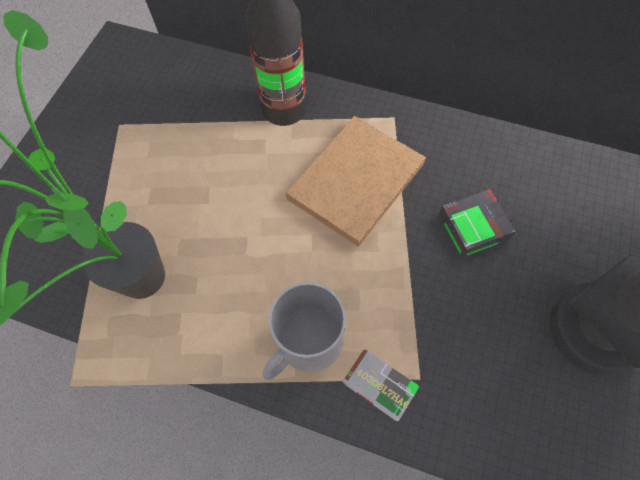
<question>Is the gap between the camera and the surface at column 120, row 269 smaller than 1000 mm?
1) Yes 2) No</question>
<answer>1</answer>
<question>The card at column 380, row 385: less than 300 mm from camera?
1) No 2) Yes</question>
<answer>1</answer>
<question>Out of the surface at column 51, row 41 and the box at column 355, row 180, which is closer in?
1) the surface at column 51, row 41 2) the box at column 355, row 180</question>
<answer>2</answer>
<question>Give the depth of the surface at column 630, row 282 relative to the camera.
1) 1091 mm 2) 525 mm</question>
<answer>2</answer>
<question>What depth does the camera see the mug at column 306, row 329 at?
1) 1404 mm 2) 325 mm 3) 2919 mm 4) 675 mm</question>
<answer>4</answer>
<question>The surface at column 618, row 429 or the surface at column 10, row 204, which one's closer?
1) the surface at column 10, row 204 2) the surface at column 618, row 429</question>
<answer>2</answer>
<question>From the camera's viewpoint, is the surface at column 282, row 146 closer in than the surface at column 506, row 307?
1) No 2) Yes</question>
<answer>1</answer>
